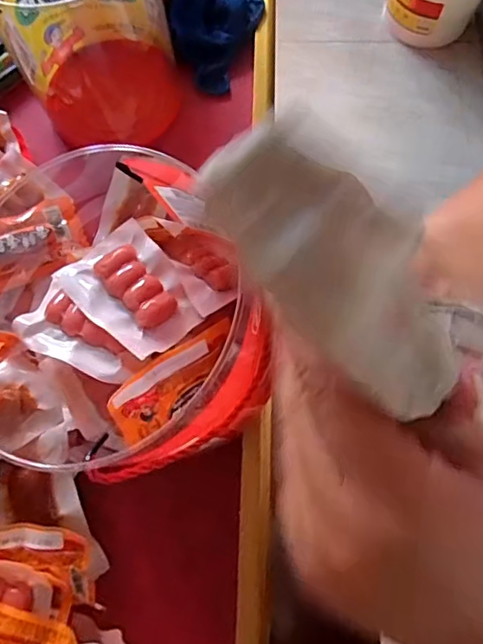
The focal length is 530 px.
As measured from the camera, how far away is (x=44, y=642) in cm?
35.4

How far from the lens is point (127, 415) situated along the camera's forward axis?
34.3 centimetres

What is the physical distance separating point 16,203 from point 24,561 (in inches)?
10.01

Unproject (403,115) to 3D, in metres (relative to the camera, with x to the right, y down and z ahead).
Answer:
(0.424, -0.552, 1.304)

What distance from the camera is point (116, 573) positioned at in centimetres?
41.4

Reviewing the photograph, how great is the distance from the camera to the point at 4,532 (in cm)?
36.8

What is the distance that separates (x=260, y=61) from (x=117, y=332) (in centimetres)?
29.8

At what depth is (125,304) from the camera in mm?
353

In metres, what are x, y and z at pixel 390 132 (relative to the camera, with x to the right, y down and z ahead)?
(0.376, -0.490, 1.267)

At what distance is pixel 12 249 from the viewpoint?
16.05 inches

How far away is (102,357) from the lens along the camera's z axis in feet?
1.146

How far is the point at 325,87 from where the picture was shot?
128.4cm

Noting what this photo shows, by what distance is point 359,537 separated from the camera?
0.176 meters

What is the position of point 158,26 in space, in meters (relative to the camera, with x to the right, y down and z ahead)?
(-0.080, -0.287, 0.454)

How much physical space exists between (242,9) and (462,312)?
44.4 centimetres

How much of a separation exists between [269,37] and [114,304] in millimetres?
308

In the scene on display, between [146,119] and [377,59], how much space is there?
3.682 ft
